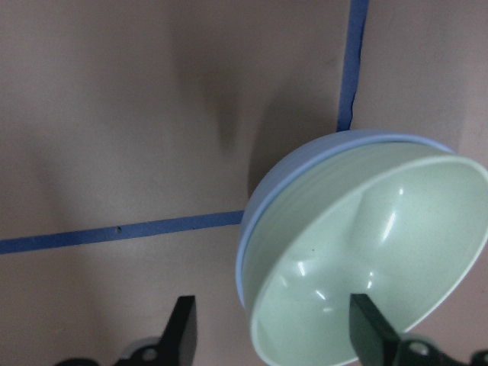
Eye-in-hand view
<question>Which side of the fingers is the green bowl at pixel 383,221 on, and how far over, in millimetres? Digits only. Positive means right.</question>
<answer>75</answer>
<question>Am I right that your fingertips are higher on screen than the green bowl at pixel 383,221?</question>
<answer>no</answer>
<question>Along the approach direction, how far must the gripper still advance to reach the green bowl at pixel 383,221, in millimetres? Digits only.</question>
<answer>66</answer>
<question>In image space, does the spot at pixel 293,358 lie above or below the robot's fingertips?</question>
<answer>below</answer>
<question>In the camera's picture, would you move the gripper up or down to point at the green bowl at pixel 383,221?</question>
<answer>up</answer>
